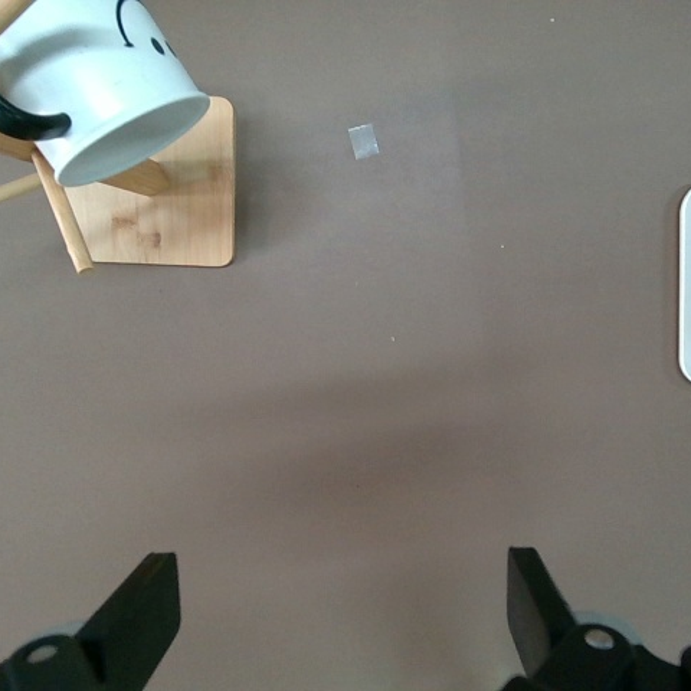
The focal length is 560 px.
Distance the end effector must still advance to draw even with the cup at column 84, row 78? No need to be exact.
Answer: 11 centimeters
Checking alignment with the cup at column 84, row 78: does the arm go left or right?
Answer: left
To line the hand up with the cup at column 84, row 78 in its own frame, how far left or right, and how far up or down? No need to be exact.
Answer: left 13 centimeters; up 18 centimeters
